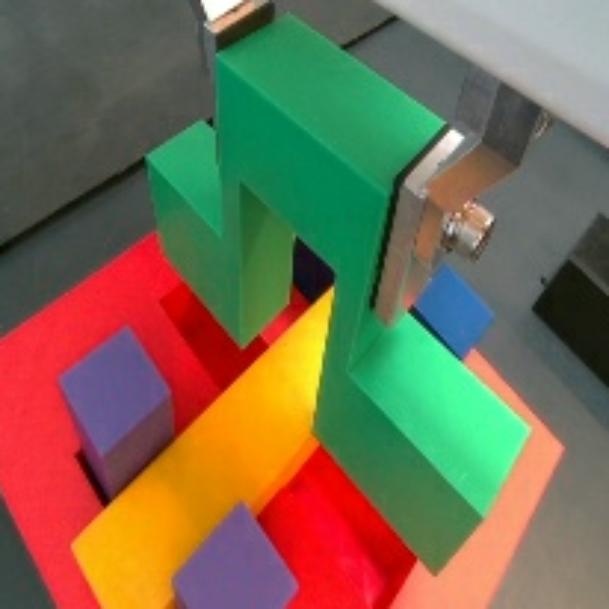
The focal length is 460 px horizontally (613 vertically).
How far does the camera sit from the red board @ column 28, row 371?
It's about 22.0 centimetres away.
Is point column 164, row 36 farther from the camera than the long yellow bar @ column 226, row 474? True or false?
True
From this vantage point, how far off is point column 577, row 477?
Maybe 32.0 centimetres.
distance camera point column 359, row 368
The camera is 15.2 centimetres from point column 359, row 368.
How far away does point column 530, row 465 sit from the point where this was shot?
Close to 25.4 centimetres.
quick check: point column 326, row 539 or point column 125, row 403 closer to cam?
It looks like point column 125, row 403 is nearer.
